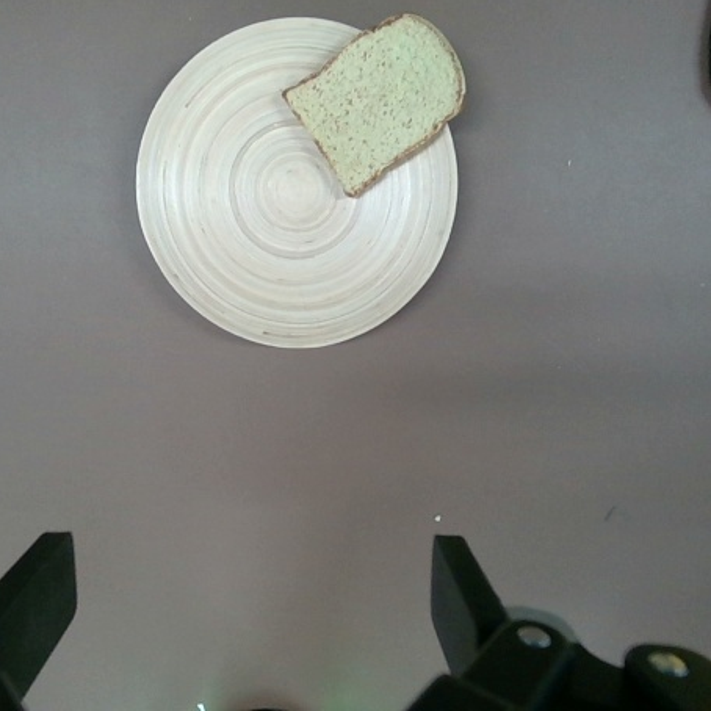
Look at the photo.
Not the length, the width: how wide is the bread @ 382,99? I need it in centimetres. Just the number.
14.0
